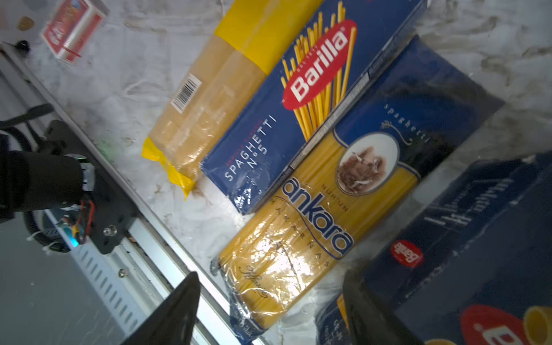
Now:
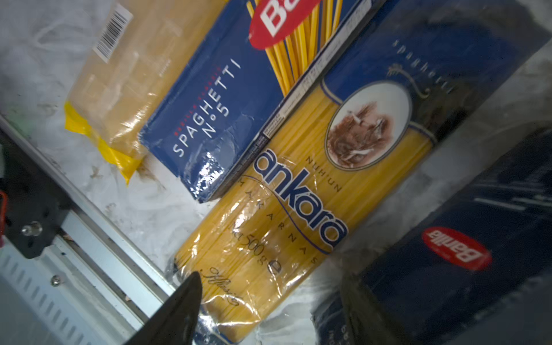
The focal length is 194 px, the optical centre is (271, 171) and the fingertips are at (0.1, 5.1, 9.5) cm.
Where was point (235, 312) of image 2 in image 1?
[264, 303]
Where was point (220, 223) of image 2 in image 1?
[255, 232]
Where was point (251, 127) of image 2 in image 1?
[282, 162]
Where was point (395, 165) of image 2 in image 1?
[389, 192]
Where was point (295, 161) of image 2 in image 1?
[313, 187]
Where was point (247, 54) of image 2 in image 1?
[281, 112]
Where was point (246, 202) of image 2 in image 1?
[276, 216]
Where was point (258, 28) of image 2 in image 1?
[289, 96]
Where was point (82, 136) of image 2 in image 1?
[153, 162]
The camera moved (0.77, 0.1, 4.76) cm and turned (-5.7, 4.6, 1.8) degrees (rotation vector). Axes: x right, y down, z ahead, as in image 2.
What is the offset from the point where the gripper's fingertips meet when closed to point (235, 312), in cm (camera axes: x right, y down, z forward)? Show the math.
Same point in image 1: (264, 303)
Lens distortion: small
Corrected for the turn = (264, 303) rotated by (5.7, -4.6, -1.8) degrees = (253, 277)
Shift in y = 277 − 312 = -35 px
Pixels from centre = 277 − 171 = 106 px
Depth = (focal length × move down − pixels from centre × move ahead) ÷ shift = (194 × 0.1 − 106 × 4.76) ÷ (-35) = (19.4 − 504.56) ÷ (-35) = -485.16 ÷ (-35) = 13.9 cm
Right of the camera ≈ -2.6 cm
Down from the camera ≈ 9.5 cm
Offset = (right, down, depth) − fingertips = (-2.6, 9.5, 13.9) − (0.1, 5.1, 9.5) = (-2.7, 4.4, 4.4) cm
If I closed now, would that point be between the fingertips? no
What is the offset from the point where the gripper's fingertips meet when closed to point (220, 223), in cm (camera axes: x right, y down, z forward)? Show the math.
Same point in image 1: (255, 232)
Lens distortion: small
Corrected for the turn = (255, 232) rotated by (5.7, -4.6, -1.8) degrees = (241, 213)
Shift in x = 241 − 220 = 21 px
Pixels from centre = 241 − 271 = -30 px
Depth = (focal length × move right − pixels from centre × move ahead) ÷ shift = (194 × 0.77 − (-30) × 4.76) ÷ 21 = (149.38 − (-142.8)) ÷ 21 = 292.18 ÷ 21 = 13.9 cm
Right of the camera ≈ -3.7 cm
Down from the camera ≈ 3.5 cm
Offset = (right, down, depth) − fingertips = (-3.7, 3.5, 13.9) − (0.1, 5.1, 9.5) = (-3.8, -1.6, 4.4) cm
If I closed now, would that point be between the fingertips? no
